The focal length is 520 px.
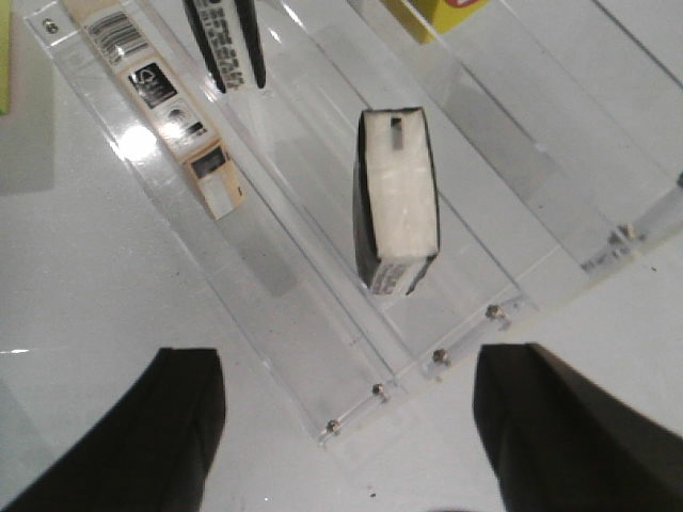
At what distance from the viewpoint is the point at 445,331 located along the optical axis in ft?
1.040

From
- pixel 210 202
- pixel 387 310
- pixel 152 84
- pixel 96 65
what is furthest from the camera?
pixel 96 65

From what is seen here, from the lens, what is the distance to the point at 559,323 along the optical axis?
0.321 m

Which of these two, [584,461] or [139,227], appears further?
[139,227]

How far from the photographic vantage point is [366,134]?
0.181 metres

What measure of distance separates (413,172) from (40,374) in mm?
249

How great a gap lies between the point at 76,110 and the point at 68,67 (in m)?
0.031

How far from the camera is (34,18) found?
36.0 cm

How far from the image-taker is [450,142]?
0.352 meters

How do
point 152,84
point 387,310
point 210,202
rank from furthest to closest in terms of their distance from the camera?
point 387,310 → point 210,202 → point 152,84

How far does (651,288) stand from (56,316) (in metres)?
0.360

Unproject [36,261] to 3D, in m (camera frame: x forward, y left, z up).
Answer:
(0.317, 0.180, -0.011)

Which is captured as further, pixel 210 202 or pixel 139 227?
pixel 139 227

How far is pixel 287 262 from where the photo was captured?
324 mm

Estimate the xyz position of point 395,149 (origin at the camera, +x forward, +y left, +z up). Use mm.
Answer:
(178, -19, 32)

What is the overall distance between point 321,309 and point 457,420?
0.101 m

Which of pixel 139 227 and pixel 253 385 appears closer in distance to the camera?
pixel 253 385

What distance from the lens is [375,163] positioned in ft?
0.581

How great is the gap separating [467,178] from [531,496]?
11.09 inches

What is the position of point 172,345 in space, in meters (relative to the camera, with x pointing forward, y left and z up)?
(0.308, 0.097, -0.059)

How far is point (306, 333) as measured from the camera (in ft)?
1.026

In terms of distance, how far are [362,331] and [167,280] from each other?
0.121 metres

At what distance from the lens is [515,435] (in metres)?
0.089
